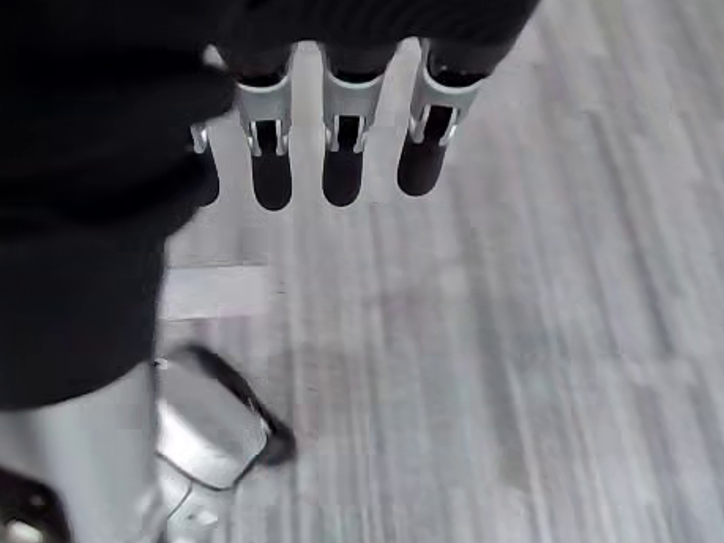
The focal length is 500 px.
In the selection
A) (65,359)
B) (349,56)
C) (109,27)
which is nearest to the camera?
(109,27)

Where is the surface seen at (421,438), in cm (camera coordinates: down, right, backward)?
(20.5, 7.3, -61.7)

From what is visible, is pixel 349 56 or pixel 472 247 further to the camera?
pixel 472 247

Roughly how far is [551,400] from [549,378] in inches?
1.10

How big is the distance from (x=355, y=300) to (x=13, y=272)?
59.6cm

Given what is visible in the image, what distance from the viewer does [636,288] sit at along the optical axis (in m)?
0.733

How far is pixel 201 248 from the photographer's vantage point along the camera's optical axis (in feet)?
2.114

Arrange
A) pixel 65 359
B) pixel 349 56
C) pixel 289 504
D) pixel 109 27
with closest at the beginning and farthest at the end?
pixel 109 27 → pixel 65 359 → pixel 349 56 → pixel 289 504

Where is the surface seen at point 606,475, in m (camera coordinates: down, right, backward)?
(0.251, 0.295, -0.642)

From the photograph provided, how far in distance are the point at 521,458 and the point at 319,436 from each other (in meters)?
0.249

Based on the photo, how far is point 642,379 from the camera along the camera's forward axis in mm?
691

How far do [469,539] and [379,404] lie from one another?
0.597ft

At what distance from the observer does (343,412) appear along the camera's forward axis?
61.0 centimetres

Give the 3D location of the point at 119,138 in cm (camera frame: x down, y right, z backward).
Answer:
(-1.6, -2.9, -5.8)

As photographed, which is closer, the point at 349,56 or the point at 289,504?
the point at 349,56

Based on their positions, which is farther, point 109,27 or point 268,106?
point 268,106

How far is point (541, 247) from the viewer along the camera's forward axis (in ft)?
2.394

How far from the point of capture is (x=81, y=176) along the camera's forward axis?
0.196ft

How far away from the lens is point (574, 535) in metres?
0.611

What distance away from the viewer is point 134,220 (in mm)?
68

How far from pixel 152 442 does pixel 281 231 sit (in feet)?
1.850

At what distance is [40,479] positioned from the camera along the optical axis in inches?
4.15

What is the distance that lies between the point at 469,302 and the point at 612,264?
212 mm
